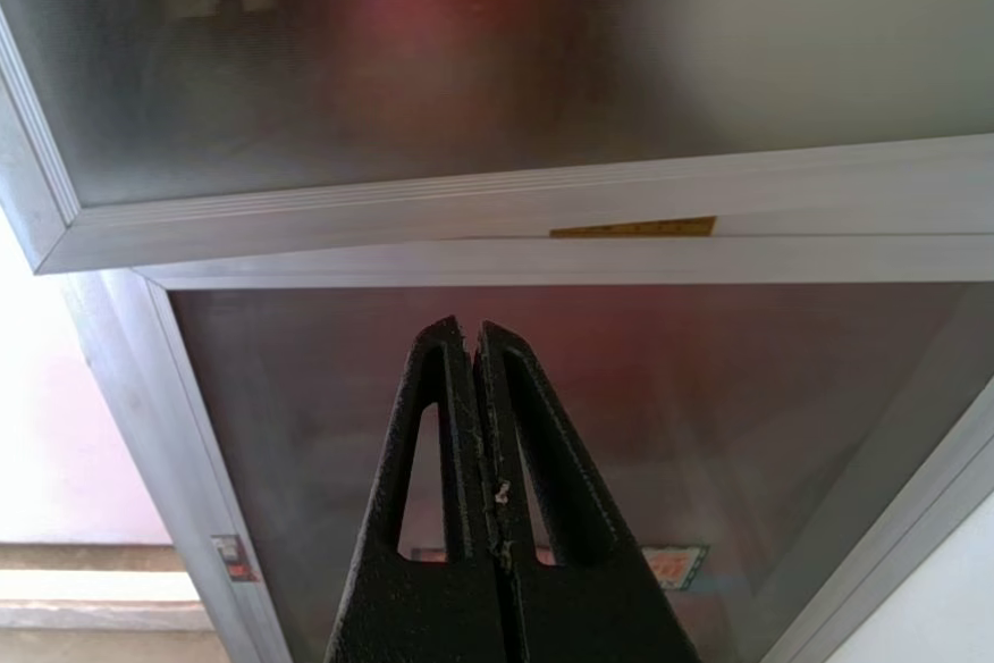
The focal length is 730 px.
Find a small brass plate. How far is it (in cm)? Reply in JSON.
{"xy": [633, 227], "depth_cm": 41.0}
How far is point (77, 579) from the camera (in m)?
1.14
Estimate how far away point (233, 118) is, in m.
0.38
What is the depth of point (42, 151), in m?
0.39
